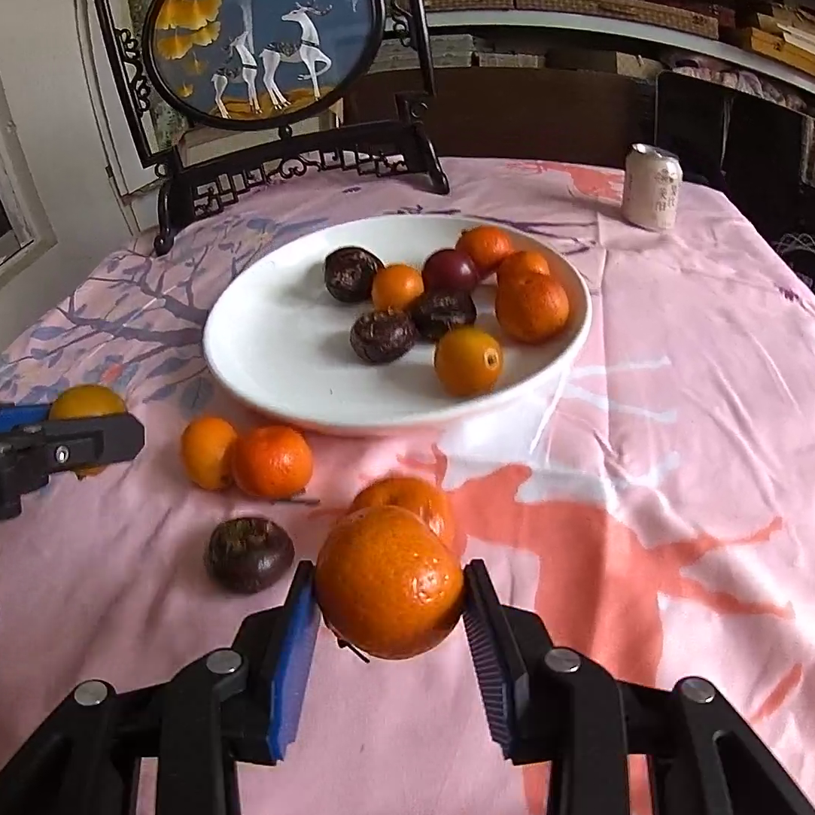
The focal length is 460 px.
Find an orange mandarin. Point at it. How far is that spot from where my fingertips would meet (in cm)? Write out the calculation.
Where the fingertips would meet: at (398, 584), depth ≈ 12.9 cm
Orange mandarin: at (388, 591), depth ≈ 9.9 cm
Ahead = object depth - fingertip depth = 9.9 - 12.9 = -3.0 cm
Right of the fingertips ≈ -0.2 cm
Down from the fingertips ≈ -0.7 cm
Distance = √(ahead² + right² + down²) = √((-3.0)² + (-0.2)² + (-0.7)²) = 3.1 cm
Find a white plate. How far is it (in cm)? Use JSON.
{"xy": [264, 358], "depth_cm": 29.3}
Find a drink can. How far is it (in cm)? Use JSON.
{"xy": [653, 187], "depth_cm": 36.5}
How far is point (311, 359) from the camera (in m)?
0.291
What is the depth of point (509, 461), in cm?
22.6
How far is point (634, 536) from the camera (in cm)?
18.6
